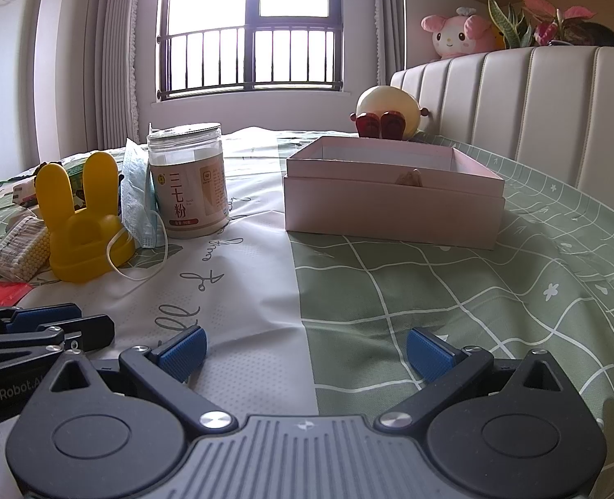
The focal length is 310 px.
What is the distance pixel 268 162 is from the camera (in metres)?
0.600

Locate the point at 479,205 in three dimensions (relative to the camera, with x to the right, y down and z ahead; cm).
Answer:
(15.1, -4.0, 23.5)

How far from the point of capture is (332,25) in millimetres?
1885

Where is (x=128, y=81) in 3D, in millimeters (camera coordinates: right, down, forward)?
(-1319, -1259, 1738)

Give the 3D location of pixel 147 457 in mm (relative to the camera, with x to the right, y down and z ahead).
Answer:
(-29, 37, 40)

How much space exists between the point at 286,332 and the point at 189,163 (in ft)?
0.596

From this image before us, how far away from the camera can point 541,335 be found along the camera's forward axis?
5.28 inches

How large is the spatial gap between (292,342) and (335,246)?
0.379ft

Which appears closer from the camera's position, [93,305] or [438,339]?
[438,339]

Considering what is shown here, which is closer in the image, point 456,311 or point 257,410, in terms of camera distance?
point 257,410

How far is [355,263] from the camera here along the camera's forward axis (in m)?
0.221

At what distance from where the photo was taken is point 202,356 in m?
0.134

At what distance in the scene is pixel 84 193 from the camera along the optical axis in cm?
21.4

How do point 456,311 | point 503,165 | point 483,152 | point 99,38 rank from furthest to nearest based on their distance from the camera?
point 99,38
point 483,152
point 503,165
point 456,311

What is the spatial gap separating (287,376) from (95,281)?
0.170 meters

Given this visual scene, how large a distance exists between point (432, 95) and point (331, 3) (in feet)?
5.417

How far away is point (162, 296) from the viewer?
7.11 inches

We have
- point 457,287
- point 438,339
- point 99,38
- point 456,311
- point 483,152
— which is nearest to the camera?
point 438,339

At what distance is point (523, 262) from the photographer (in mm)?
202

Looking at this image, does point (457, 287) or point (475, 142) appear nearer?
point (457, 287)

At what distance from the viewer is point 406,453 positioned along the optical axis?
0.148 ft

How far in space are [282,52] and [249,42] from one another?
10.52 inches

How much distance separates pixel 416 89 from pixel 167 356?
4.061ft
